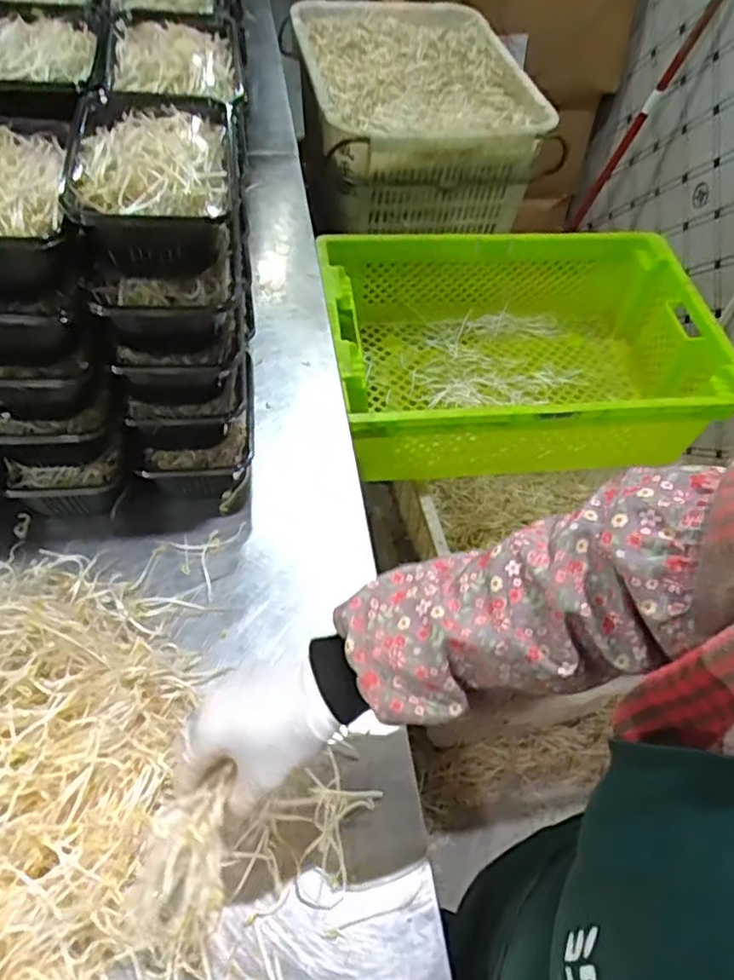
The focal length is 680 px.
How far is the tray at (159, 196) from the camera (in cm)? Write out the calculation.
Edge pixels: (147, 103), (147, 277)
Actual span ≈ 14.0 cm
Span in pixels = 277 − 103 = 174 px
Distance from the camera = focal length × actual span / span in pixels = 680 × 14.0 / 174 = 54.7 cm
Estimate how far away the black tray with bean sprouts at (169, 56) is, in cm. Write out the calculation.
Edge pixels: (111, 56), (239, 69)
Actual span ≈ 11.8 cm
Span in pixels = √((239 − 111)² + (69 − 56)²) = 129 px
Distance from the camera = focal length × actual span / span in pixels = 680 × 11.8 / 129 = 62.2 cm
